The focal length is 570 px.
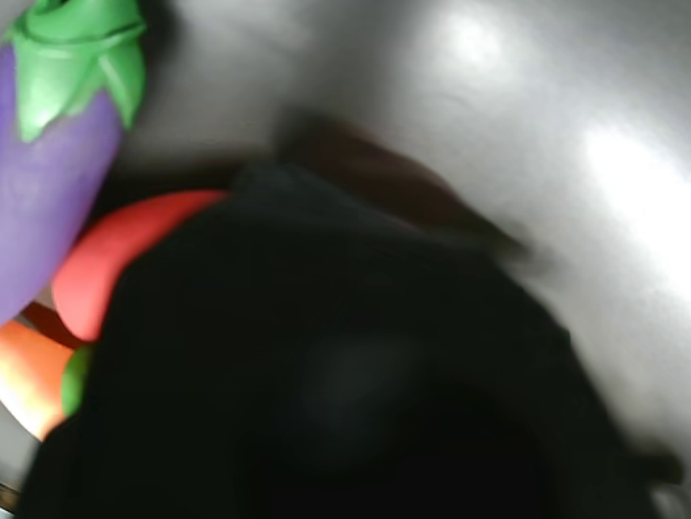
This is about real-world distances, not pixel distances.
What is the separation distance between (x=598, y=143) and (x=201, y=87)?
84 millimetres

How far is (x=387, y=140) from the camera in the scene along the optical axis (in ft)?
0.377

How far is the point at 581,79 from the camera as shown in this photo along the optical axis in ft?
0.330

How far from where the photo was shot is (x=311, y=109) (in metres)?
0.110

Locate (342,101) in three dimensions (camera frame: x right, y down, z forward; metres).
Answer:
(0.000, -0.031, 0.108)

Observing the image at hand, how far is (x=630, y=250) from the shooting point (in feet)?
0.437

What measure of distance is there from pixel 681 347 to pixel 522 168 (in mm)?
102

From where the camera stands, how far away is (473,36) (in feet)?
0.317

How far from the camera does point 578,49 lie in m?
0.096

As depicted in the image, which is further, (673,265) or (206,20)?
(673,265)

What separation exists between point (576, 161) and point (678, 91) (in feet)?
0.100

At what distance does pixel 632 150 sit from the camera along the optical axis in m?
0.112

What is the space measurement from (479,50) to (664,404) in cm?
16.8

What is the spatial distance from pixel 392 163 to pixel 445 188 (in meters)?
0.013

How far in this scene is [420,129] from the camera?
0.112 metres

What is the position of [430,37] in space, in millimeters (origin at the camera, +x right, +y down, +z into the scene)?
(16, -41, 98)

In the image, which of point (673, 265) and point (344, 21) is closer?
point (344, 21)

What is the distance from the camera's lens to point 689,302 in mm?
146

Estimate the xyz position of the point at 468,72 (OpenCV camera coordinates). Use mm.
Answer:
(24, -36, 102)

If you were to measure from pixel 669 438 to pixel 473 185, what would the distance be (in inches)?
7.11
